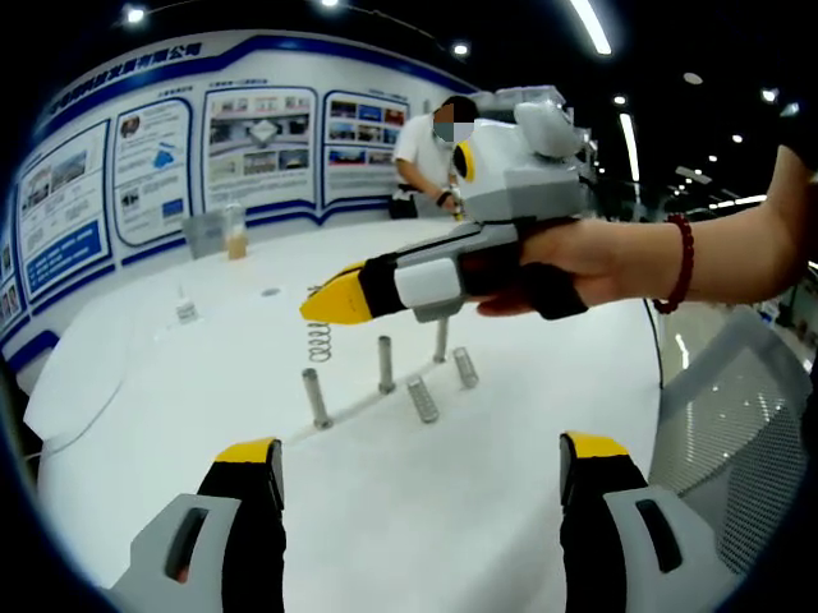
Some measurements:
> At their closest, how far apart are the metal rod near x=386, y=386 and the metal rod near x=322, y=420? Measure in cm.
5.7 centimetres
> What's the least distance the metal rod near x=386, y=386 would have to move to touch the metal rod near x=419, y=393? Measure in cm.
1.2 centimetres
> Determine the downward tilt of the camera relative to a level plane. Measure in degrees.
26°
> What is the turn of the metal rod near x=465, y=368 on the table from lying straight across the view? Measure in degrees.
80°
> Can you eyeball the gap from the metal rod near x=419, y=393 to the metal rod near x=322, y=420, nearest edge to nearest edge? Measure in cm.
7.6 centimetres
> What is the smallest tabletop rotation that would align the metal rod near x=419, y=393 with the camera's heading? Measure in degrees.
18°
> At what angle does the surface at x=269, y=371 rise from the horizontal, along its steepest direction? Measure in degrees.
0°
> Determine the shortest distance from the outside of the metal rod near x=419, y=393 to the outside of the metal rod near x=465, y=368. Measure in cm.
3.9 centimetres
